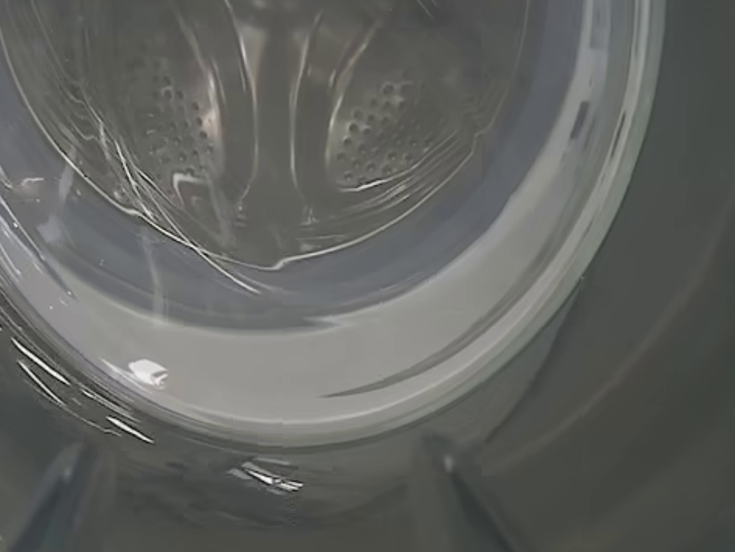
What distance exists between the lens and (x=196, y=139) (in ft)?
1.389

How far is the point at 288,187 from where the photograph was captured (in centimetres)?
43.7

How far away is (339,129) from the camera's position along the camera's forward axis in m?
0.428

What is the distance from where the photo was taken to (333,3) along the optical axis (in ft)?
1.321

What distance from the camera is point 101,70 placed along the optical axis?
1.315 feet

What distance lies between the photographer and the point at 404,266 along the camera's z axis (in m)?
0.440

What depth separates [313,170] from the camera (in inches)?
17.11

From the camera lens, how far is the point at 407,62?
41.5 centimetres

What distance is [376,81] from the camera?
0.418 m
